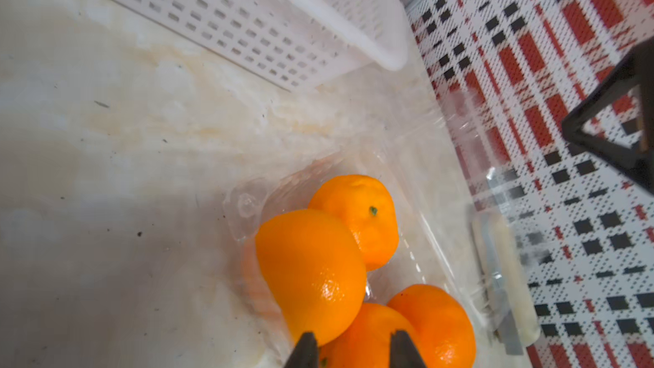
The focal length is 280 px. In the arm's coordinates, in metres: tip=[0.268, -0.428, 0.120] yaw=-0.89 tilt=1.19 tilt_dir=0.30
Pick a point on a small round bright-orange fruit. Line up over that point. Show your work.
Small round bright-orange fruit: pixel (438, 318)
Going straight down, the gripper lands at: (225, 361)
Error right in the picture: about 0.117 m
Error up in the picture: about 0.026 m
Picture right, in the arm's axes = (cos(yaw), sin(yaw)) = (cos(-0.89), sin(-0.89)) = (0.629, -0.777)
Picture up, in the arm's axes = (-sin(yaw), cos(yaw)) = (0.777, 0.629)
Move = error right * picture right + error up * picture up = 0.117 * (0.629, -0.777) + 0.026 * (0.777, 0.629) = (0.094, -0.075) m
Target = tip + move = (0.268, -0.428) + (0.094, -0.075) = (0.362, -0.503) m
Length of the move = sqrt(0.094^2 + (-0.075)^2) = 0.120 m
Lined up before the move (within 0.02 m)? 0.120 >= 0.02, so no
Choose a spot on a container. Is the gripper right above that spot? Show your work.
Container: pixel (265, 196)
Going straight down, the gripper lands at: (225, 361)
Error right in the picture: about 0.004 m
Error up in the picture: about 0.102 m
Picture right, in the arm's axes = (cos(yaw), sin(yaw)) = (cos(-0.89), sin(-0.89)) = (0.629, -0.777)
Picture up, in the arm's axes = (-sin(yaw), cos(yaw)) = (0.777, 0.629)
Move = error right * picture right + error up * picture up = 0.004 * (0.629, -0.777) + 0.102 * (0.777, 0.629) = (0.082, 0.061) m
Target = tip + move = (0.268, -0.428) + (0.082, 0.061) = (0.350, -0.367) m
Length of the move = sqrt(0.082^2 + 0.061^2) = 0.102 m
Lined up (within 0.02 m)? 0.102 >= 0.02, so no
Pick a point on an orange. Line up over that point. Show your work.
Orange: pixel (307, 250)
Going straight down, the gripper lands at: (225, 361)
Error right in the picture: about 0.008 m
Error up in the picture: about 0.046 m
Picture right, in the arm's axes = (cos(yaw), sin(yaw)) = (cos(-0.89), sin(-0.89)) = (0.629, -0.777)
Picture up, in the arm's axes = (-sin(yaw), cos(yaw)) = (0.777, 0.629)
Move = error right * picture right + error up * picture up = 0.008 * (0.629, -0.777) + 0.046 * (0.777, 0.629) = (0.041, 0.023) m
Target = tip + move = (0.268, -0.428) + (0.041, 0.023) = (0.309, -0.405) m
Length of the move = sqrt(0.041^2 + 0.023^2) = 0.047 m
Lined up before the move (within 0.02 m)? 0.047 >= 0.02, so no
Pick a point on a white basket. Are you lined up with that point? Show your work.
White basket: pixel (268, 22)
Going straight down, the gripper lands at: (225, 361)
Error right in the picture: about -0.045 m (as if seen from straight overhead; perspective puts the point's pixel right of the landing spot)
Error up in the picture: about 0.176 m
Picture right, in the arm's axes = (cos(yaw), sin(yaw)) = (cos(-0.89), sin(-0.89)) = (0.629, -0.777)
Picture up, in the arm's axes = (-sin(yaw), cos(yaw)) = (0.777, 0.629)
Move = error right * picture right + error up * picture up = -0.045 * (0.629, -0.777) + 0.176 * (0.777, 0.629) = (0.108, 0.146) m
Target = tip + move = (0.268, -0.428) + (0.108, 0.146) = (0.376, -0.282) m
Length of the move = sqrt(0.108^2 + 0.146^2) = 0.182 m
Lined up (within 0.02 m)? 0.182 >= 0.02, so no
